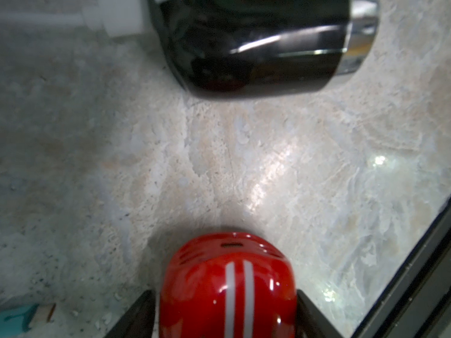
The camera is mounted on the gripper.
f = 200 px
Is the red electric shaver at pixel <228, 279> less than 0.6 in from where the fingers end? No.
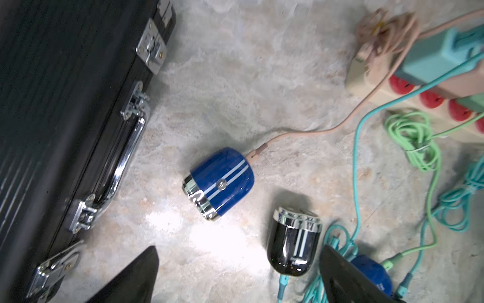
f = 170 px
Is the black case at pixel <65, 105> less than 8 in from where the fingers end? Yes.
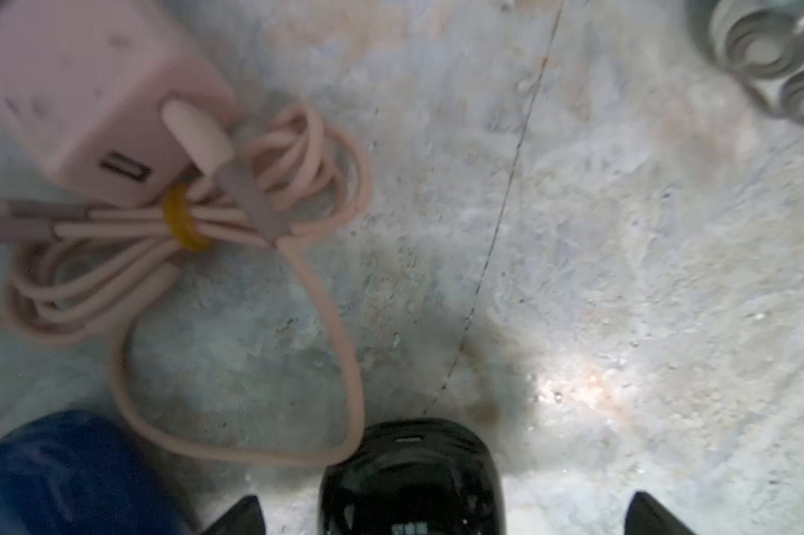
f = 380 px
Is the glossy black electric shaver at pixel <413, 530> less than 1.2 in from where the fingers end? Yes.
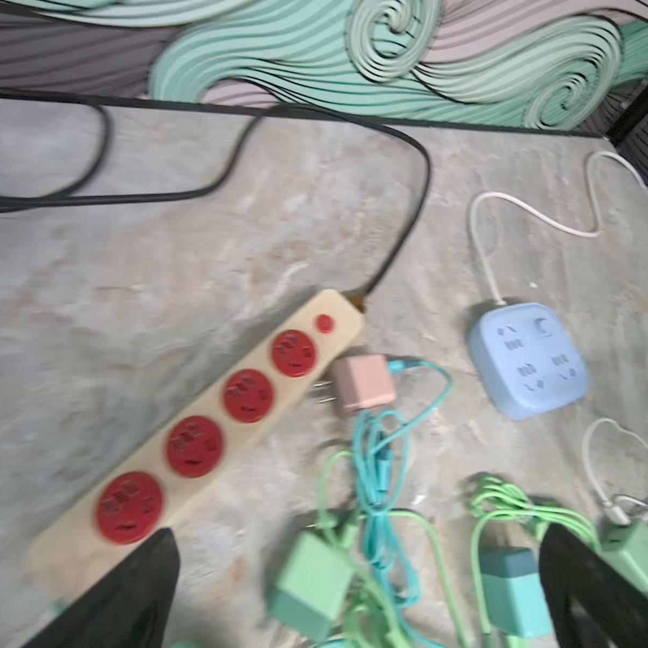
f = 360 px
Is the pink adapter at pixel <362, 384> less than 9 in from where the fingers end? Yes.
